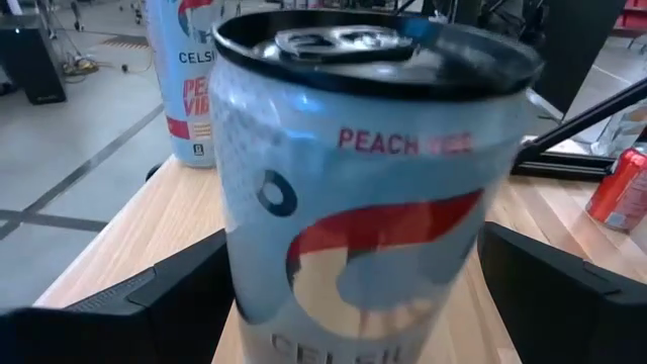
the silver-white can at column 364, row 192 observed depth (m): 0.05
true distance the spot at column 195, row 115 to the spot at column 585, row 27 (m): 3.70
